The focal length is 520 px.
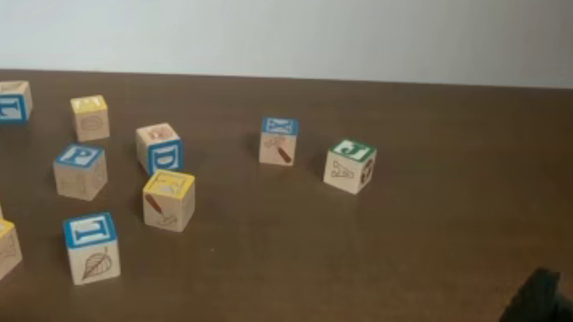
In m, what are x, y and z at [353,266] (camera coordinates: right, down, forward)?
(0.043, 0.071, 0.367)

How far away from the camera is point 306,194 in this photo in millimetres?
433

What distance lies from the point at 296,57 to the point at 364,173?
0.770 feet

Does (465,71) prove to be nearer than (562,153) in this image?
No

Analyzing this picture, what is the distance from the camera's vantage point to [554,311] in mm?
90

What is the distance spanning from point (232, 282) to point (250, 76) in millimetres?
342

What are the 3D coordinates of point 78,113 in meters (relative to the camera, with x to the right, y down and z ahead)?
(-0.188, -0.043, 0.449)

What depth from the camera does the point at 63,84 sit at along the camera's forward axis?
0.568 meters

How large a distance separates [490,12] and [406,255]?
35.8cm

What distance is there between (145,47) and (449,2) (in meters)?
0.348

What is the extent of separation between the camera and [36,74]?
0.584 metres

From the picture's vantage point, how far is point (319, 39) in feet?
2.009

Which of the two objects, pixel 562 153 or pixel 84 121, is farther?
pixel 562 153

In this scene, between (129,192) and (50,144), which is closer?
(129,192)

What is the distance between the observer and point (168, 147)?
42.3cm

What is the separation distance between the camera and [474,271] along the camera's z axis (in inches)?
14.90

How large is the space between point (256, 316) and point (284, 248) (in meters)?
0.066

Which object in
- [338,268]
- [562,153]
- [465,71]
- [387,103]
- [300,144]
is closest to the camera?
[338,268]

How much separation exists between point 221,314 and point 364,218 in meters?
0.147

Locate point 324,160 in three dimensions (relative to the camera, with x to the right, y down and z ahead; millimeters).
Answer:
(32, -1, 480)

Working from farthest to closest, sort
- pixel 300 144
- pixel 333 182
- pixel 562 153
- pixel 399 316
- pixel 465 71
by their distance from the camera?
pixel 465 71, pixel 562 153, pixel 300 144, pixel 333 182, pixel 399 316

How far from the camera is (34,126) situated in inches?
18.90

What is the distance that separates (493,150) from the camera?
52.8cm
